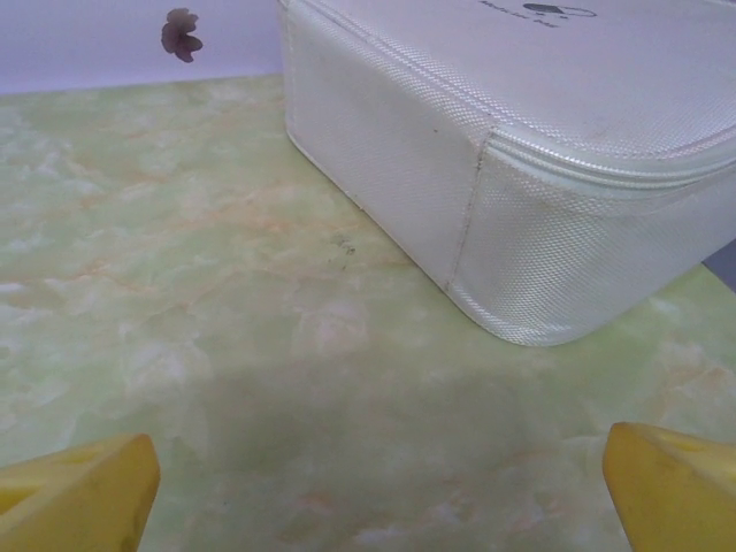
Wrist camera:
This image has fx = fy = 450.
A string stretched from the box at (541, 194) to the spot at pixel (107, 481) would measure 13.8 cm.
The spot at pixel (643, 508) lies at roughly 8.1 cm from the camera.
Measured from the camera, the closer of the spot at pixel (682, 41) and the box at (541, 194) is the box at (541, 194).
The distance between the lens and the spot at pixel (616, 281) is 17.7 cm.
Seen from the camera, the spot at pixel (96, 196) lies at a depth of 25.9 cm.
